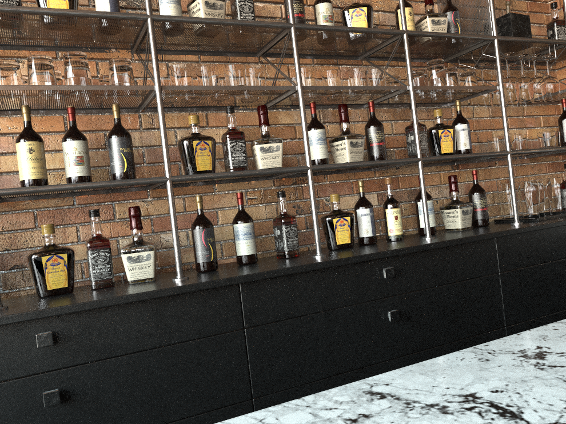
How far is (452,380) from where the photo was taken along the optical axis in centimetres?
54

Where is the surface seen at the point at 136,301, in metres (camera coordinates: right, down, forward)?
(-0.45, 0.27, 1.55)

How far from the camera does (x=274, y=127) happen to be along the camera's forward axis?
2354mm

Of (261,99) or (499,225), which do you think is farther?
(499,225)

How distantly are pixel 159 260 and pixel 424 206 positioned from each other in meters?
1.17

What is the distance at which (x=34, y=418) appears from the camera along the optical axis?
1452 millimetres

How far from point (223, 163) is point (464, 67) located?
158 centimetres

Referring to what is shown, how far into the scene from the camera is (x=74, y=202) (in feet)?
6.53

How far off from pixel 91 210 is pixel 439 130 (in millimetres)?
1641

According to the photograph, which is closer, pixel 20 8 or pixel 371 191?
pixel 20 8

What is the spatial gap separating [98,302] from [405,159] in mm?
1390

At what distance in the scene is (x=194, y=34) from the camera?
200cm

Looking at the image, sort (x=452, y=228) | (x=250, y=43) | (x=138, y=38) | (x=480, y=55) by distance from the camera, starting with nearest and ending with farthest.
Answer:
(x=138, y=38)
(x=250, y=43)
(x=452, y=228)
(x=480, y=55)

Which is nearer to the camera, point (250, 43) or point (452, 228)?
point (250, 43)

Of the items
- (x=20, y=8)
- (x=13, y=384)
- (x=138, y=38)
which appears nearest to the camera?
(x=13, y=384)

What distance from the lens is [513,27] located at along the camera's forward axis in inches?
106

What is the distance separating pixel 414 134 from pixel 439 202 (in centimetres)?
64

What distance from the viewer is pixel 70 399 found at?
1.49 meters

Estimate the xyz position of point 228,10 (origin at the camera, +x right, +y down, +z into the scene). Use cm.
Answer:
(-25, -91, 229)

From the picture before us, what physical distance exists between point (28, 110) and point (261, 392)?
1.26 meters

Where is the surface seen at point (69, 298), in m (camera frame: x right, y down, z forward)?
(-0.68, 0.28, 1.62)

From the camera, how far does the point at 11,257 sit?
1874 millimetres

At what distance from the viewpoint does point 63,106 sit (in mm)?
1927
